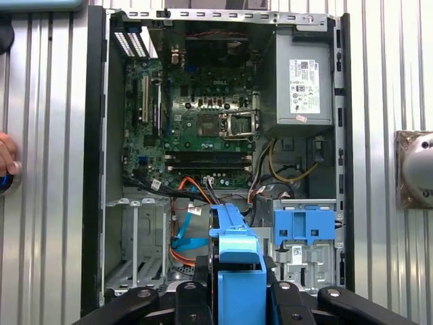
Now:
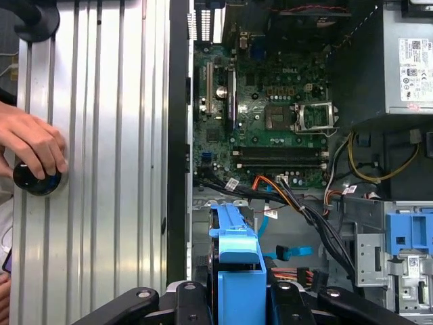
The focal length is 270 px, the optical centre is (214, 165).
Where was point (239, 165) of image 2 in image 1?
[169, 167]
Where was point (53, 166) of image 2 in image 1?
[3, 168]
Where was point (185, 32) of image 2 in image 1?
[100, 55]
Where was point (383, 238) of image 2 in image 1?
[271, 231]
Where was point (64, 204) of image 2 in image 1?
[18, 202]
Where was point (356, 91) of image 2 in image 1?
[267, 102]
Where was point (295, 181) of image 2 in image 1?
[222, 181]
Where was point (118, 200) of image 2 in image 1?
[66, 199]
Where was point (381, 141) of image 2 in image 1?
[303, 145]
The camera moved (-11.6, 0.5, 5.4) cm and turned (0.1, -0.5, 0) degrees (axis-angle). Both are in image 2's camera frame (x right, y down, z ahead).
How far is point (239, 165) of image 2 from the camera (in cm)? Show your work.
In image 1: (169, 167)
Lens distortion: small
With the camera's turn undone = (169, 167) rotated by (-0.1, 0.5, 0) degrees = (171, 167)
Parallax in x = 171 − 239 = -68 px
Pixels from centre = 171 − 214 = -43 px
Depth = (focal length × move right − pixels from centre × move ahead) / parallax = (270 × (-11.6) − (-43) × 5.4) / (-68) = (-3132 − (-232.2)) / (-68) = -2899.8 / (-68) = 42.6 cm
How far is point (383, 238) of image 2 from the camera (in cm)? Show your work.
In image 1: (271, 231)
Lens distortion: small
With the camera's turn undone = (271, 231) rotated by (-0.1, 0.5, 0) degrees = (273, 232)
Parallax in x = 273 − 383 = -110 px
Pixels from centre = 273 − 214 = 59 px
Depth = (focal length × move right − pixels from centre × move ahead) / parallax = (270 × (-11.6) − 59 × 5.4) / (-110) = (-3132 − 318.6) / (-110) = -3450.6 / (-110) = 31.4 cm
